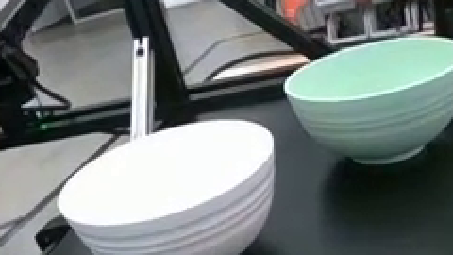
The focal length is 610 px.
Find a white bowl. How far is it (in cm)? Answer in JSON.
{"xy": [157, 225], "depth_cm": 35.7}
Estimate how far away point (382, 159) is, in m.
0.503
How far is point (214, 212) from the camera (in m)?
0.366
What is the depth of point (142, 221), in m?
0.356
